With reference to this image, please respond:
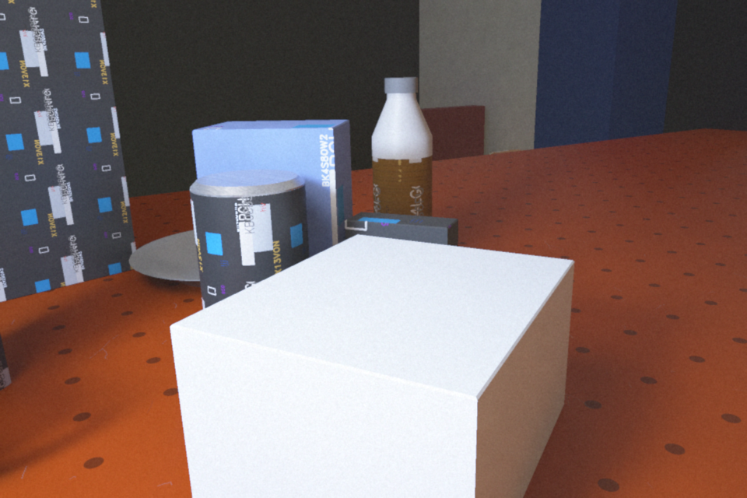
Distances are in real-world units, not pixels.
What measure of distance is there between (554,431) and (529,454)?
5.3 centimetres

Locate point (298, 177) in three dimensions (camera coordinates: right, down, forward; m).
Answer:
(-0.044, -0.042, 0.351)

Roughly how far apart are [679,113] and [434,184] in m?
1.132

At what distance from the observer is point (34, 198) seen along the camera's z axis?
1.675 ft

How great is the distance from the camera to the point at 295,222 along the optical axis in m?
0.341

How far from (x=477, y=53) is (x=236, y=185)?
142.37 inches

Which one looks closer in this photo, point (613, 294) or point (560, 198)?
point (613, 294)

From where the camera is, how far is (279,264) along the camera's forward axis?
0.338 metres

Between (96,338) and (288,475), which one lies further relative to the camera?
(96,338)

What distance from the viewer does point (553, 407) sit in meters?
0.304

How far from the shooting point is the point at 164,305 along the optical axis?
19.36 inches

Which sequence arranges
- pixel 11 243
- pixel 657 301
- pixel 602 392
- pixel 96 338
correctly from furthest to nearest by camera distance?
pixel 11 243, pixel 657 301, pixel 96 338, pixel 602 392

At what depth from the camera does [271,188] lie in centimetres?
32.7

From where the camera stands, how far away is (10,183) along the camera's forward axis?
49.6 centimetres

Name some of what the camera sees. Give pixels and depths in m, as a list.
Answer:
- bottle [402,153]: 0.536 m

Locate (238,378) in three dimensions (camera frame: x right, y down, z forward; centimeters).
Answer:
(-5.2, 5.0, 23.1)

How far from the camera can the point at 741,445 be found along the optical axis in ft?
0.964

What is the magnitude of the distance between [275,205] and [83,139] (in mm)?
293
